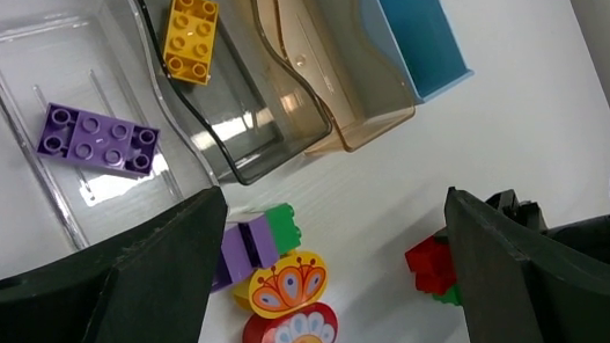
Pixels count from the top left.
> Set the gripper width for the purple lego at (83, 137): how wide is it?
About 3.1 cm.
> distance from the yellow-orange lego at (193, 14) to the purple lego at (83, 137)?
About 11.5 cm.
